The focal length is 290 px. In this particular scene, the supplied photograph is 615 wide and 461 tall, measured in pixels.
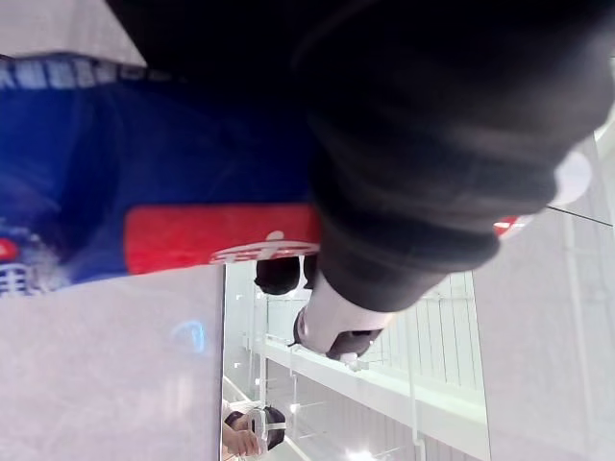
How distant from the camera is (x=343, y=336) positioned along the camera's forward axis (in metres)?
0.124

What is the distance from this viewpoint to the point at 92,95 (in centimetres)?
7.3

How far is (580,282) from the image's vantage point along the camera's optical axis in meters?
0.786

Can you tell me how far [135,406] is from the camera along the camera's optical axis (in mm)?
318

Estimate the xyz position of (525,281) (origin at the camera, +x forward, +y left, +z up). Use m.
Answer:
(0.821, -0.582, -0.115)

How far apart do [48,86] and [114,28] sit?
417mm

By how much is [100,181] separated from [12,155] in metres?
0.017

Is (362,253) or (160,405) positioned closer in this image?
(362,253)

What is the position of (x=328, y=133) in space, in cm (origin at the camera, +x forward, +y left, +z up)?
(7.1, -0.3, 2.6)

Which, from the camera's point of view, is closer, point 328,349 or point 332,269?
point 332,269

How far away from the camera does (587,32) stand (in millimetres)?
49

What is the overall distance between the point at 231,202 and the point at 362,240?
4.3cm

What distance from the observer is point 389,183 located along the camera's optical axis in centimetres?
7.0

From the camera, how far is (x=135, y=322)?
0.328 meters

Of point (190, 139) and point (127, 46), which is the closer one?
point (190, 139)

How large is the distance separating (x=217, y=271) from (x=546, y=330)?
2.868 ft

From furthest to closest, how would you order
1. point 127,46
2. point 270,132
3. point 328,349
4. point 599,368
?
point 599,368 → point 127,46 → point 328,349 → point 270,132

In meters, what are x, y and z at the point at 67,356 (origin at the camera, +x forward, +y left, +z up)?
(0.295, 0.252, -0.117)

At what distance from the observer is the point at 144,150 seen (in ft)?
0.267

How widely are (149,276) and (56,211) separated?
0.989ft

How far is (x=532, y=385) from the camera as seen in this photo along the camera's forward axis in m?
0.768

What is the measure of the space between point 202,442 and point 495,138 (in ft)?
1.388

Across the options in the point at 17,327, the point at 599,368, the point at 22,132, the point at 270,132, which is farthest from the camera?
the point at 599,368
